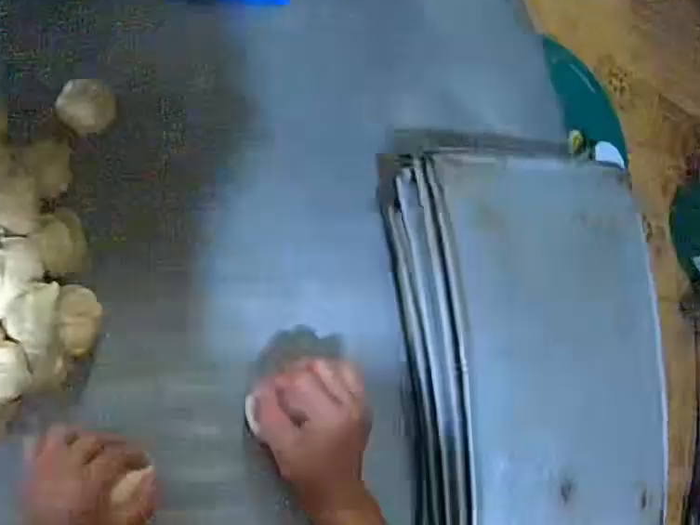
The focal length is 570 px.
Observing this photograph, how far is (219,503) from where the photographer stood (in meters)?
0.59

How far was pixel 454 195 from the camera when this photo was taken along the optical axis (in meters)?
0.53

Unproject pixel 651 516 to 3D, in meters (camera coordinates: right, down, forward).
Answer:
(0.409, 0.287, 0.607)

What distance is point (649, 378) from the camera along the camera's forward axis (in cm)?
61.0

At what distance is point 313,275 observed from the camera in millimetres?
600

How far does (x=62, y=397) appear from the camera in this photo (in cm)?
43.9

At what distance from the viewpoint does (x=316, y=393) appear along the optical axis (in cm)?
46.5

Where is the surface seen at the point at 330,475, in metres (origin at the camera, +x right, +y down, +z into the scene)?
(-0.011, 0.177, 0.458)

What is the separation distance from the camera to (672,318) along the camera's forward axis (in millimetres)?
1889

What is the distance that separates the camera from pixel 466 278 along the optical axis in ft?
1.71

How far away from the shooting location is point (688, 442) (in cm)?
173.3
